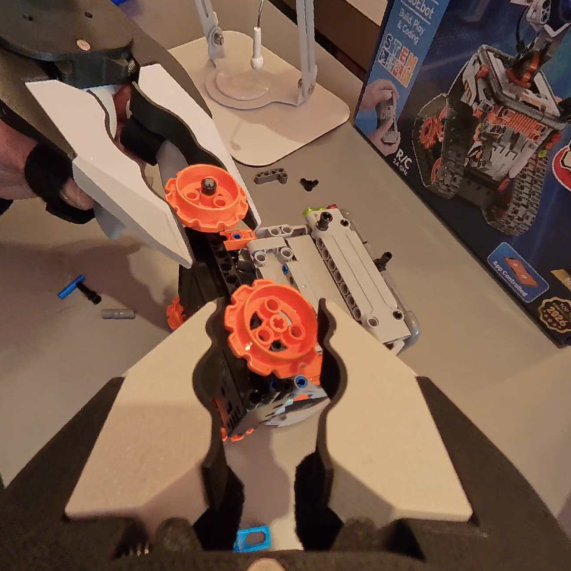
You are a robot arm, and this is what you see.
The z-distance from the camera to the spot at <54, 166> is 181 millimetres.
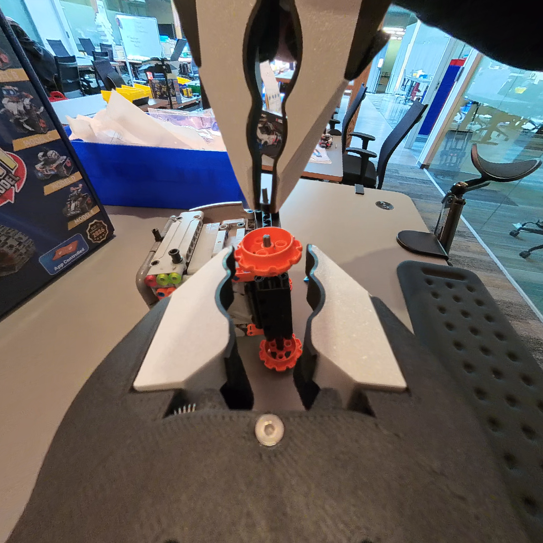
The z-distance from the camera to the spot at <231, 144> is 110 millimetres.
